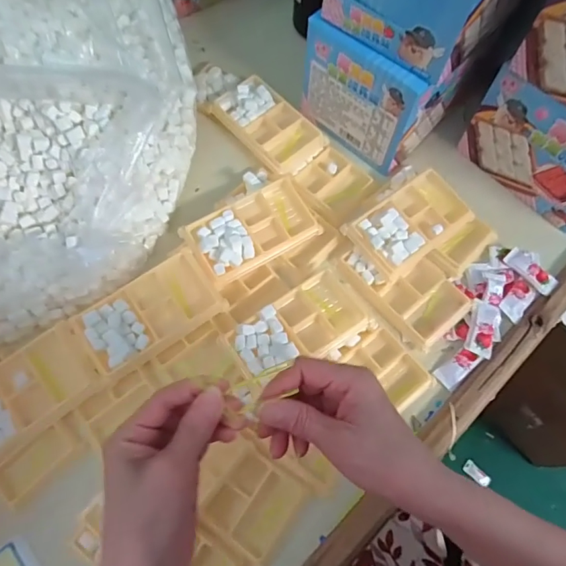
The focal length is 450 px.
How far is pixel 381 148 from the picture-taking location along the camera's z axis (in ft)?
1.682

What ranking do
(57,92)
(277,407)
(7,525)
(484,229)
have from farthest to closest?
(484,229) > (57,92) > (7,525) > (277,407)

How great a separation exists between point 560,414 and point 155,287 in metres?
0.744

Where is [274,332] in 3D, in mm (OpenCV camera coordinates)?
(-9, 49, 435)

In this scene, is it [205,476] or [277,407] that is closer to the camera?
[277,407]

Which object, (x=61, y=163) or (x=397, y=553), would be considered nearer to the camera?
(x=397, y=553)

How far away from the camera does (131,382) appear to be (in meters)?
0.433

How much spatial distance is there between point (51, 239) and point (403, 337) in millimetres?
372

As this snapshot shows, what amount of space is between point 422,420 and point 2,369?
0.402 m

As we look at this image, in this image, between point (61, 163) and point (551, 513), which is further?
point (551, 513)

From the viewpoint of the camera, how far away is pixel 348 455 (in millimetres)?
272

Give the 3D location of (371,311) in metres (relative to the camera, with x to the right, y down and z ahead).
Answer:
(0.095, 0.031, 0.479)

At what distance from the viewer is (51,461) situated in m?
0.406

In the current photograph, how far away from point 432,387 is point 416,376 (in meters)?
0.018

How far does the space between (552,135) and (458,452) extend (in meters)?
0.789

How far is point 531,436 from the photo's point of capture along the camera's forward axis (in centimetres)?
96.3

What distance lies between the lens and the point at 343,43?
448mm

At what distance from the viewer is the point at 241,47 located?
2.053 feet

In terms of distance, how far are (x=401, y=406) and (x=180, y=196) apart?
335mm

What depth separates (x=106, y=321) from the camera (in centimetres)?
43.0

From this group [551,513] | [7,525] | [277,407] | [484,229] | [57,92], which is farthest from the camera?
[551,513]

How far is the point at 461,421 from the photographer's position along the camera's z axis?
1.393 ft

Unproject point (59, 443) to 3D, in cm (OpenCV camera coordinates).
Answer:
(-20.5, 14.7, 41.0)
